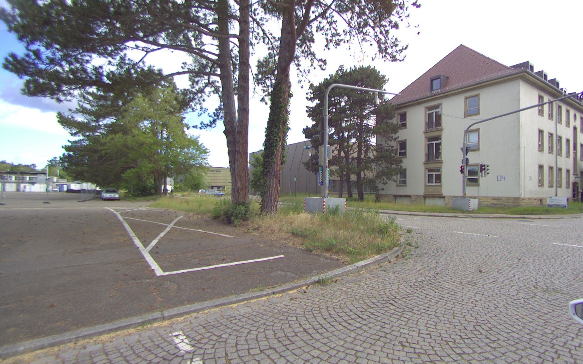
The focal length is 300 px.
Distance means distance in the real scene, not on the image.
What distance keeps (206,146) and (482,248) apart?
36.7 meters

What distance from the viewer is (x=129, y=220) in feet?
35.3

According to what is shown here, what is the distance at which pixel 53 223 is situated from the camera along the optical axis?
31.6ft

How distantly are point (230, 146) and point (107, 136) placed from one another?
29692 mm

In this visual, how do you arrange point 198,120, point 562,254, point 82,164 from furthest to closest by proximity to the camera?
point 82,164 > point 198,120 > point 562,254

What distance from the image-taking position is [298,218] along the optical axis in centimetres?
1125

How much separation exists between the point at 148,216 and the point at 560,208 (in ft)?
95.0

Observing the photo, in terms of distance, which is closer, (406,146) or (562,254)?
(562,254)

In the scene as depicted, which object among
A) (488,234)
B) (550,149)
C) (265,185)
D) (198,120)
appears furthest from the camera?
(550,149)

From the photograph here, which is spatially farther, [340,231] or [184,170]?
[184,170]

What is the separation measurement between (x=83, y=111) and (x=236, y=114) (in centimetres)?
4081

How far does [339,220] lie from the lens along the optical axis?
10.8 m

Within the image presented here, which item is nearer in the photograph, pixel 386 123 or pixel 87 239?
pixel 87 239

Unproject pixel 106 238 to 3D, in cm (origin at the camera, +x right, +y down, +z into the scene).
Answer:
(-486, 135, 776)

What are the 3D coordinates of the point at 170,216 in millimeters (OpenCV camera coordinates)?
(-5144, 1293, 12451)

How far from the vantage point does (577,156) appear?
39.0m

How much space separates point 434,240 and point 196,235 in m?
6.91

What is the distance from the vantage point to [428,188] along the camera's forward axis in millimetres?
34716

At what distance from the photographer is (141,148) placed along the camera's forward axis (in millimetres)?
35040

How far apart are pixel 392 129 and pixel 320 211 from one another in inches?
1074

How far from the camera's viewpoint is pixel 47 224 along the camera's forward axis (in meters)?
9.59

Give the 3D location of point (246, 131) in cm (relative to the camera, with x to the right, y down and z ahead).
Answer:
(-188, -200, 1186)

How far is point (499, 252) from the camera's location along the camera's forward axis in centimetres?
724
